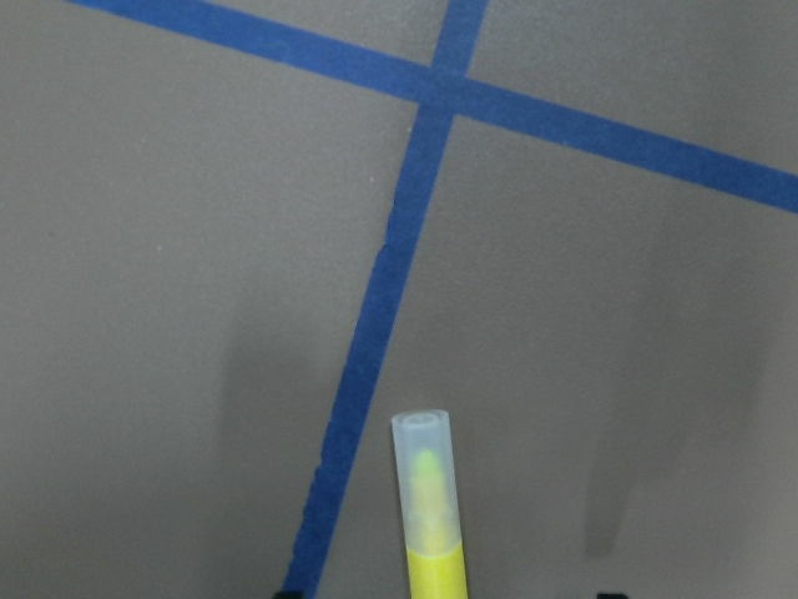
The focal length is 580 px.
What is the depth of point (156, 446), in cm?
16.5
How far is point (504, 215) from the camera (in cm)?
16.1
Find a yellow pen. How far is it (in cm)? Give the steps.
Position in the image: (422, 433)
Edges: (402, 509), (456, 503)
Size in the image = √((456 − 402)² + (509 − 503)²) = 54 px
Real size ≈ 1.5 cm
Distance from the camera = focal length × real size ÷ size in the image = 580 × 1.5 ÷ 54 = 16.1 cm
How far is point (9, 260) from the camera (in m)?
0.160
